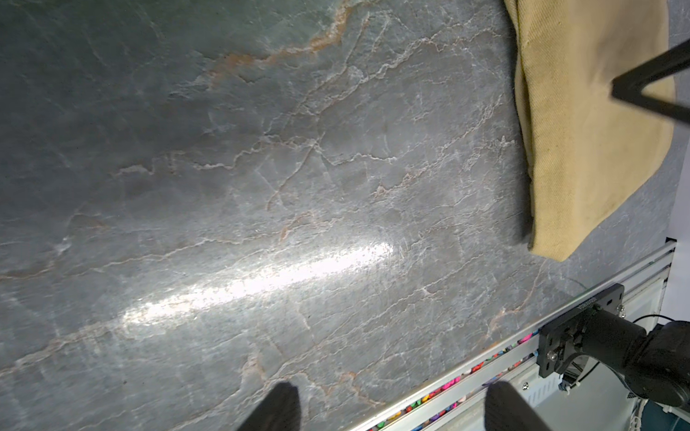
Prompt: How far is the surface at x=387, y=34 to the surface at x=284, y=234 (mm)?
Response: 132 millimetres

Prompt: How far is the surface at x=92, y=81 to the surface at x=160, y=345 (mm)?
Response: 123 millimetres

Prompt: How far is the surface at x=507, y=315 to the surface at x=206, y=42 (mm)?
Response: 334 millimetres

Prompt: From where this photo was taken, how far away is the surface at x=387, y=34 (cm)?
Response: 19.3 centimetres

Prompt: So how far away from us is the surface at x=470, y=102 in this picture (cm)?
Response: 23.0 centimetres

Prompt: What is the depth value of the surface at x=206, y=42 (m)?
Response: 0.159 metres

